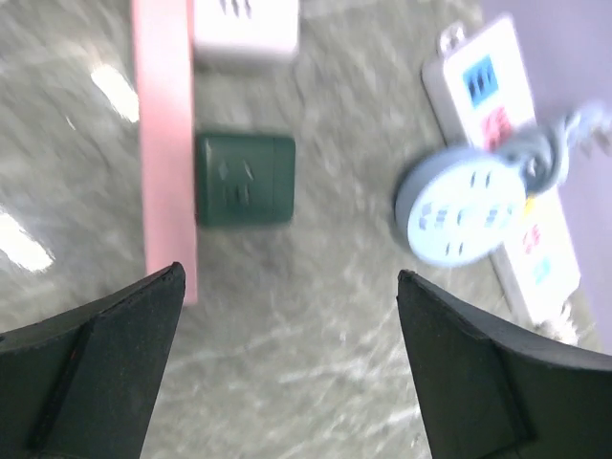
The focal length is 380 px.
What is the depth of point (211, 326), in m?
0.283
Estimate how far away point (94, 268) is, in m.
0.241
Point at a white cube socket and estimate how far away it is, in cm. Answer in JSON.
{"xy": [239, 33], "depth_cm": 19.3}
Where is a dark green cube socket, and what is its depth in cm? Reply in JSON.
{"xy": [245, 171], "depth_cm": 20.7}
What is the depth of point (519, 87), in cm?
31.6
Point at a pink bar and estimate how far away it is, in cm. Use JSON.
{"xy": [163, 21], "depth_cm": 18.2}
